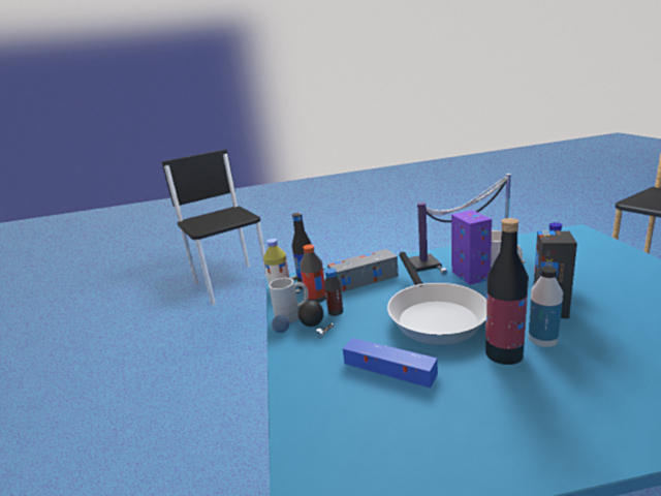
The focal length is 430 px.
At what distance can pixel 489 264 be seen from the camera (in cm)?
120.7

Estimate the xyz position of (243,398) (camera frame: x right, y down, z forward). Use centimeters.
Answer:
(-37.3, 64.2, 184.4)

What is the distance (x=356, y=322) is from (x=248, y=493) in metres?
0.767

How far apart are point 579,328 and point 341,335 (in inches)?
21.43

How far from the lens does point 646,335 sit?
0.925m

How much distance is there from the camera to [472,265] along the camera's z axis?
1.193 meters

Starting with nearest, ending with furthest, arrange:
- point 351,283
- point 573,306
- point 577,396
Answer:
point 577,396 → point 573,306 → point 351,283

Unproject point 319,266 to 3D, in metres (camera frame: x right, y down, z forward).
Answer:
(-0.030, 0.050, 1.186)

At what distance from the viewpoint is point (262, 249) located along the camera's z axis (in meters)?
2.741

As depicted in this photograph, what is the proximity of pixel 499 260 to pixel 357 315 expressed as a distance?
0.422 m

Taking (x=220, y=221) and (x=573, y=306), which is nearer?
(x=573, y=306)

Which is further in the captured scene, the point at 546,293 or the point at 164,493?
the point at 164,493

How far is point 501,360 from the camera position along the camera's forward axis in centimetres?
88.9

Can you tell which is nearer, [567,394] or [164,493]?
[567,394]

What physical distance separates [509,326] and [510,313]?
2.8 cm

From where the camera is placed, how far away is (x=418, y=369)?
33.38 inches

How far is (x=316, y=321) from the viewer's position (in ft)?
3.544

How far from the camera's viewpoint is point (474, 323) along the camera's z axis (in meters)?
1.030

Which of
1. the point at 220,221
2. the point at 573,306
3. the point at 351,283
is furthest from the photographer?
the point at 220,221

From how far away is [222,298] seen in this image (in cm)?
273.4

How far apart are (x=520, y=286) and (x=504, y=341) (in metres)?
0.125

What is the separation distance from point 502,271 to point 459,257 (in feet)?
1.363

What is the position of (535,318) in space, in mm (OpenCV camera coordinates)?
(437, 151, 918)
